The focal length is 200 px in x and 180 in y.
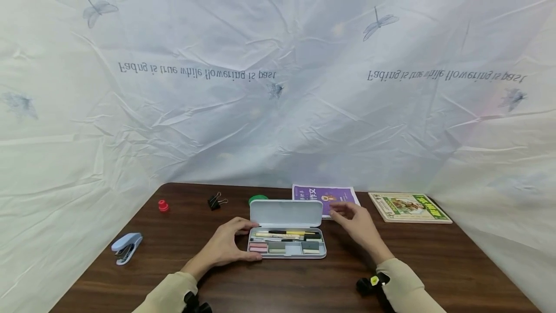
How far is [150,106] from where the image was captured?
0.553m

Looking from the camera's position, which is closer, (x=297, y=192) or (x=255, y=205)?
(x=255, y=205)

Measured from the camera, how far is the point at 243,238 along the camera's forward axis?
54.6 cm

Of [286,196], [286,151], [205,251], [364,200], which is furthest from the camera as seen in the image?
[286,196]

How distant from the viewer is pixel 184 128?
59.5 cm

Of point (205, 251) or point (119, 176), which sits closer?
point (205, 251)

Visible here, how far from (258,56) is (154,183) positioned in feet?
1.921

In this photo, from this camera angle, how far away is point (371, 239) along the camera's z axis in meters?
0.457

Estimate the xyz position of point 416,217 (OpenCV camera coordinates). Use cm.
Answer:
(43.7, 21.8, 63.0)

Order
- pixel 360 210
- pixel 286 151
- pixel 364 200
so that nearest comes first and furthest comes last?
pixel 360 210 < pixel 286 151 < pixel 364 200

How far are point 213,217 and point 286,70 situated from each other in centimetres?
51.0

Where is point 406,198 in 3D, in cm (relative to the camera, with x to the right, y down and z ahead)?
(46.0, 17.2, 71.4)

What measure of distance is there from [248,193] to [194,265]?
1.192 ft

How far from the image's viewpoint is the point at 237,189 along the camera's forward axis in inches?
30.70

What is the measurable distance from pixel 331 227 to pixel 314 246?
0.333ft

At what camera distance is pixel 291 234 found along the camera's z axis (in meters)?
0.560

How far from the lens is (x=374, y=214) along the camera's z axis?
2.111 feet

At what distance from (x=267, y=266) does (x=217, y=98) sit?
1.588 feet

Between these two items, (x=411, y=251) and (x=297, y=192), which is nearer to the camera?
(x=411, y=251)

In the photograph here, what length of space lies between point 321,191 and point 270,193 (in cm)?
19.6

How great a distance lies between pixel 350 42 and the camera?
1.556ft

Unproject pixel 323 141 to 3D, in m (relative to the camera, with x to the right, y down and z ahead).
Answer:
(0.140, -0.045, 0.601)

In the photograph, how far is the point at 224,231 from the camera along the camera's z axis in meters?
0.501
